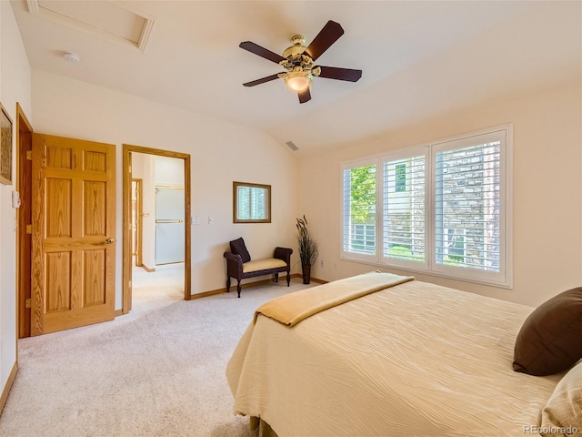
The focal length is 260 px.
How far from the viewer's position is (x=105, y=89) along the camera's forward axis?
329 cm

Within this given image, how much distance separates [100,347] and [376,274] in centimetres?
281

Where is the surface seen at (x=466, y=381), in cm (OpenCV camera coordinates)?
(64, 59, 93)

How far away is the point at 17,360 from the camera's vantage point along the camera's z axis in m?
2.20

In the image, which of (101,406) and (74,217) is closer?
(101,406)

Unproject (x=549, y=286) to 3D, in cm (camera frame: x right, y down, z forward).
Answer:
(261, 68, 260)

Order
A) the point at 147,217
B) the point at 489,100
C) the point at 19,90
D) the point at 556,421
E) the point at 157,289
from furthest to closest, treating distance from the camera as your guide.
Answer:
1. the point at 147,217
2. the point at 157,289
3. the point at 489,100
4. the point at 19,90
5. the point at 556,421

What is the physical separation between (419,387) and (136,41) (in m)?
3.40

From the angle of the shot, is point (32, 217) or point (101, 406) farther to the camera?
point (32, 217)

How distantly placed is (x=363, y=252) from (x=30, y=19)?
15.0ft

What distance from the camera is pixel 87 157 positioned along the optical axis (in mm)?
3070

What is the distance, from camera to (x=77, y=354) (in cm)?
240

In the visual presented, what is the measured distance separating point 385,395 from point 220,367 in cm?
174

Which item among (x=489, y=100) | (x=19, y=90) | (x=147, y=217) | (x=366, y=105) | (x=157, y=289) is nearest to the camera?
(x=19, y=90)

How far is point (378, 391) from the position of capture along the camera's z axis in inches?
37.0

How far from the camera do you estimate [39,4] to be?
2037mm

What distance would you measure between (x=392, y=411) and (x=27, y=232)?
3.70 meters

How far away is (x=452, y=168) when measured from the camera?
10.6 feet

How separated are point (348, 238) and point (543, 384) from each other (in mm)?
3591

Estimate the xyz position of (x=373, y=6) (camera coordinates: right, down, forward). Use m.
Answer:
(0.64, -1.65, 2.01)

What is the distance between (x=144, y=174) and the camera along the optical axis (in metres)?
6.23

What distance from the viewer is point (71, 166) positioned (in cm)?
296

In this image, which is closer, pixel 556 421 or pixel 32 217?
pixel 556 421
